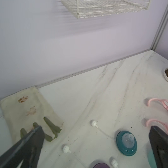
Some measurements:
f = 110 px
Work out how far left or right the beige glove seen at 27,109 is from the claw.
Answer:
left 0.264 m
Along the gripper's pointing direction, how far is the fingertip plane from the beige glove seen at 27,109?
Answer:
about 0.236 m
